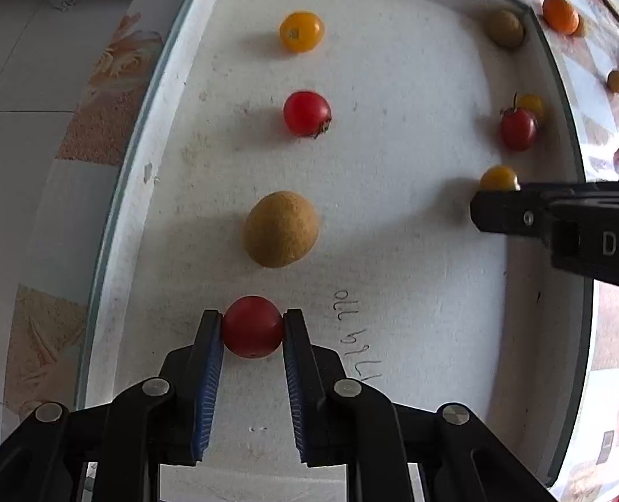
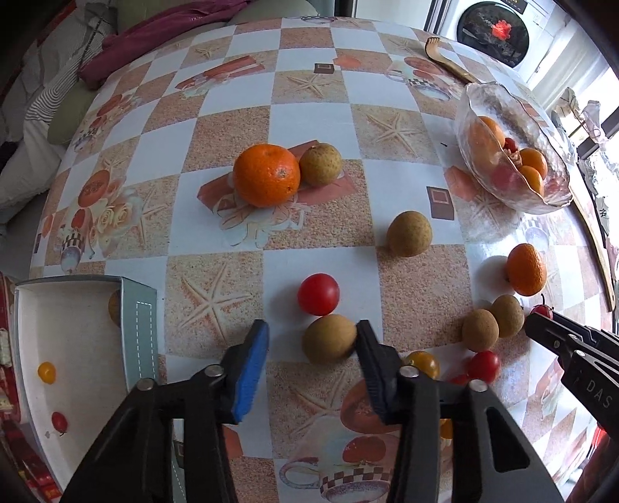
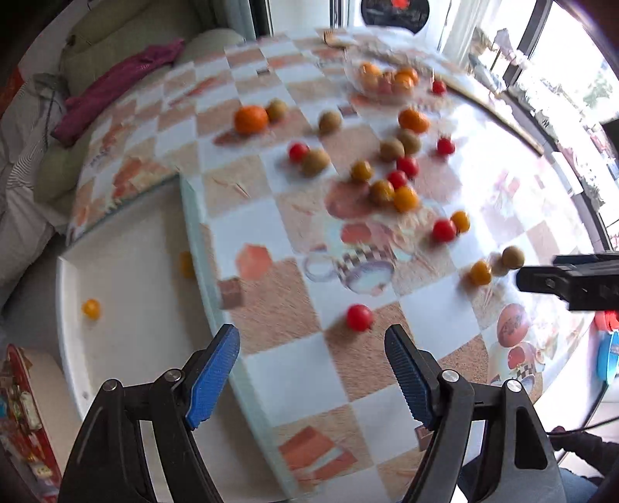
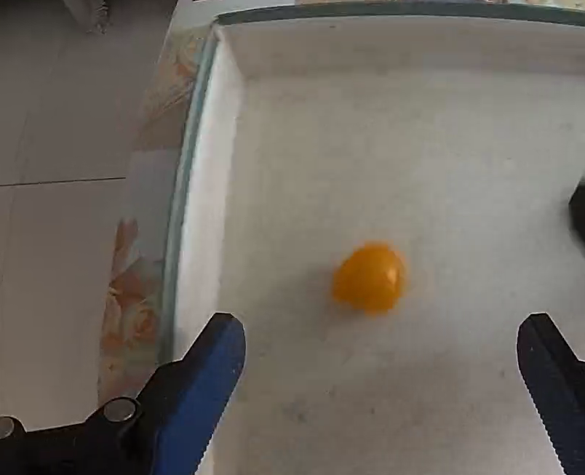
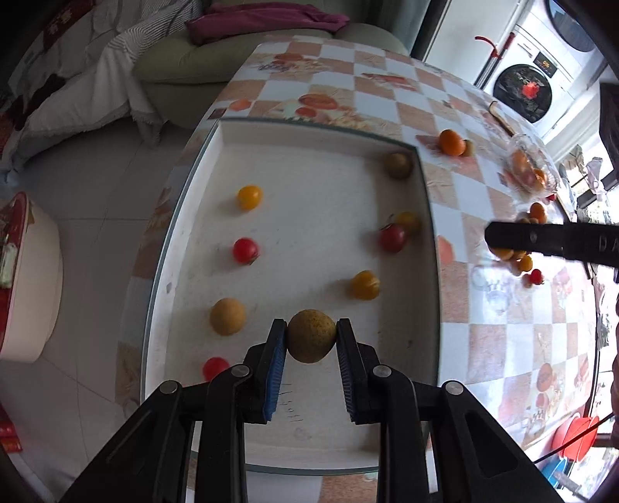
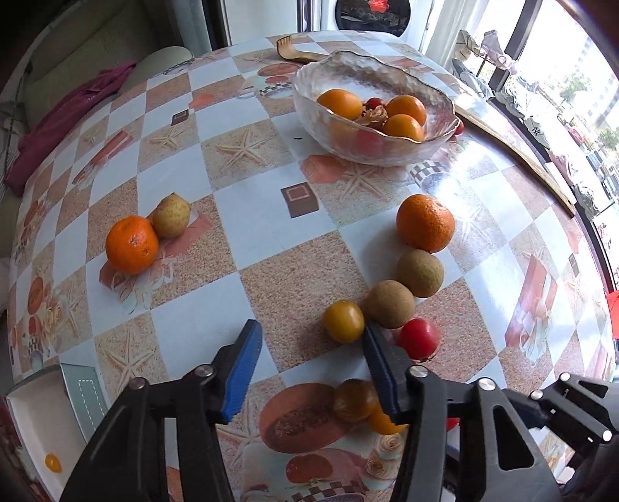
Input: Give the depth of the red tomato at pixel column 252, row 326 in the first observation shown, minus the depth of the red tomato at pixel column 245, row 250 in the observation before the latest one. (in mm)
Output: -64 millimetres
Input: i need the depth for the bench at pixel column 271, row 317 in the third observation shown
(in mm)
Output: 181 millimetres
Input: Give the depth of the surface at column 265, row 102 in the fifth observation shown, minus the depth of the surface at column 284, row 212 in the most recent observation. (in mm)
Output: 108 millimetres
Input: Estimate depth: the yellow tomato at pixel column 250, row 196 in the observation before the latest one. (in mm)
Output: 187 millimetres
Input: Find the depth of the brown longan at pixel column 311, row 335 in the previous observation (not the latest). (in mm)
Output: 106 millimetres
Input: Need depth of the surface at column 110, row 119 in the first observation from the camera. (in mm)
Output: 138 millimetres
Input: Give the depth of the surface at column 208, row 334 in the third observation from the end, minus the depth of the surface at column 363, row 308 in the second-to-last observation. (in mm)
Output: -76 millimetres
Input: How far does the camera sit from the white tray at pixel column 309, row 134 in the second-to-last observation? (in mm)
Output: 215 millimetres
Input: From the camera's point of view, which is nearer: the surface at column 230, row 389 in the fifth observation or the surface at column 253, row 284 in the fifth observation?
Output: The surface at column 230, row 389 in the fifth observation
